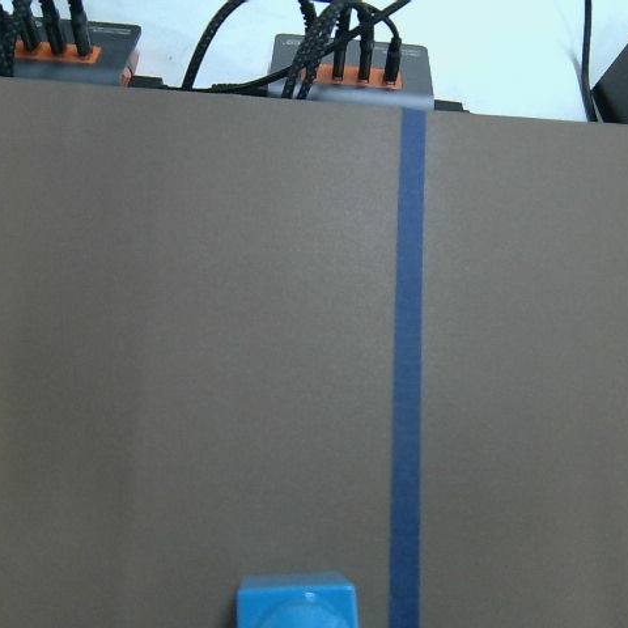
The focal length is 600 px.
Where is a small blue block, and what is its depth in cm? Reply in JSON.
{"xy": [305, 601], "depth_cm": 15.2}
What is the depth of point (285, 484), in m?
0.205
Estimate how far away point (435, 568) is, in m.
0.199
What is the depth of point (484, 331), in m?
0.225
